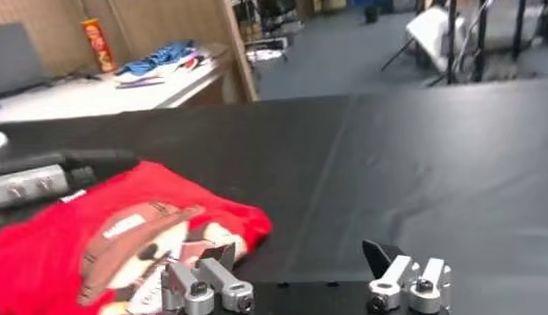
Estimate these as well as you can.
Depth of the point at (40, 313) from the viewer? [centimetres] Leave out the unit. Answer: 27.2
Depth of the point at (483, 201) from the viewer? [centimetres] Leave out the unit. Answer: 33.9
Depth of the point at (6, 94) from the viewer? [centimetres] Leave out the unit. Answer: 135.6
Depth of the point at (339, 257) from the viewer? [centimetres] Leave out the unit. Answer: 30.8
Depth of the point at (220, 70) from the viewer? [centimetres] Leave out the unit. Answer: 125.9
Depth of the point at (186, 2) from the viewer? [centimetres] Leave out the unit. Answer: 150.5
